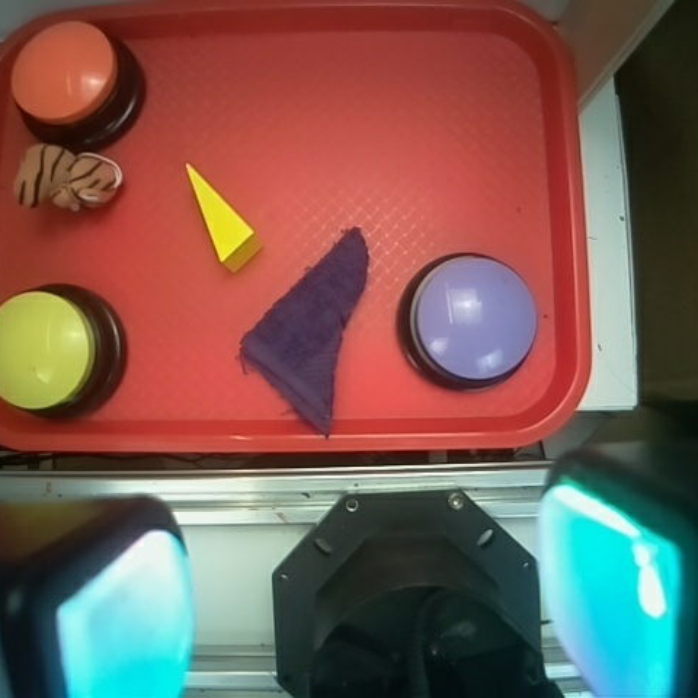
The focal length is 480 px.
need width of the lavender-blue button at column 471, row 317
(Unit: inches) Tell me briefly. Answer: The lavender-blue button at column 471, row 317: about 3.0 in.
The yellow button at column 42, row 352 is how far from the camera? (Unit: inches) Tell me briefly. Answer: Close to 10.6 in.
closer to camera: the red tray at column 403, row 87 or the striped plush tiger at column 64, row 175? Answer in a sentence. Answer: The striped plush tiger is nearer the lens.
